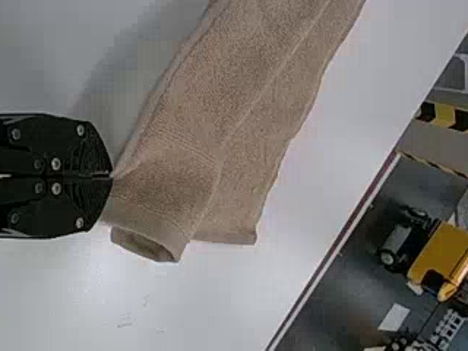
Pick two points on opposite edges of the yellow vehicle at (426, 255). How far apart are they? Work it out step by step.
Physical size ≈ 72.8 cm
Edge pixels: (411, 281), (447, 222)
Apparent size = sqrt((447 - 411)^2 + (281 - 222)^2) = 69 px
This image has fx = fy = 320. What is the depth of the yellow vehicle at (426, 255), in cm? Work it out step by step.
Distance from the camera = focal length * physical size / apparent size = 320 * 72.8 / 69 = 337.6 cm
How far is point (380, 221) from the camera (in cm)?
330.0
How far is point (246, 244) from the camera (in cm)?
36.2
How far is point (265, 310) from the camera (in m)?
0.471
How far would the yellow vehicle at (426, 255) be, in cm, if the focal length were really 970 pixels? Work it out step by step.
Distance from the camera = focal length * physical size / apparent size = 970 * 72.8 / 69 = 1023.4 cm
